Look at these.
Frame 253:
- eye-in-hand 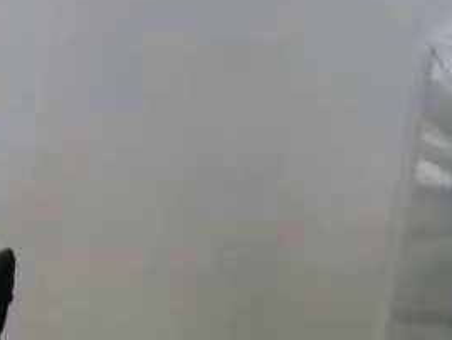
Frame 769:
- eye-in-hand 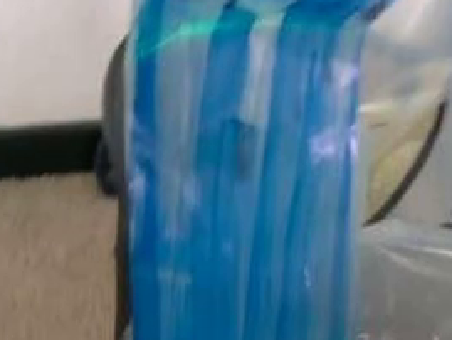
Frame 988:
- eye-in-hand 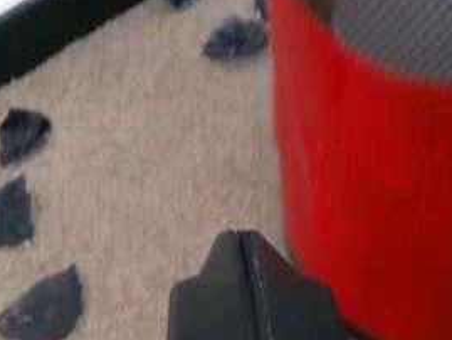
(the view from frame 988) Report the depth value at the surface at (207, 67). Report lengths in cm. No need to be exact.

The distance between the lens and the surface at (207, 67) is 51 cm.

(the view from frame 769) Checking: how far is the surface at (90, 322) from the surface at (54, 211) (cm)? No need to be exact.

From the surface at (90, 322) to the surface at (54, 211) it is 13 cm.

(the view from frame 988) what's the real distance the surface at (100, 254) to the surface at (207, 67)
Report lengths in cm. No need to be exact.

The 3D distance between the surface at (100, 254) and the surface at (207, 67) comes to 18 cm.

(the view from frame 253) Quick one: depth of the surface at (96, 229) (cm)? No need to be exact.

The surface at (96, 229) sits 46 cm from the camera.

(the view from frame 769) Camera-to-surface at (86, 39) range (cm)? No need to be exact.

Relative to the camera, the surface at (86, 39) sits at a depth of 57 cm.

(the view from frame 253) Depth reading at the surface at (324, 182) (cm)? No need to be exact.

The camera is separated from the surface at (324, 182) by 46 cm.

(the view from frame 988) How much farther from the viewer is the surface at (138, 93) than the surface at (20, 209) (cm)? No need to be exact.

The depth offset of the surface at (138, 93) relative to the surface at (20, 209) is 7 cm.

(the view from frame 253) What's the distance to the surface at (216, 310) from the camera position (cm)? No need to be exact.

The surface at (216, 310) sits 47 cm from the camera.

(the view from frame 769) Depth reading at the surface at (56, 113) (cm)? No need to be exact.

Measured from the camera, the surface at (56, 113) is 59 cm away.

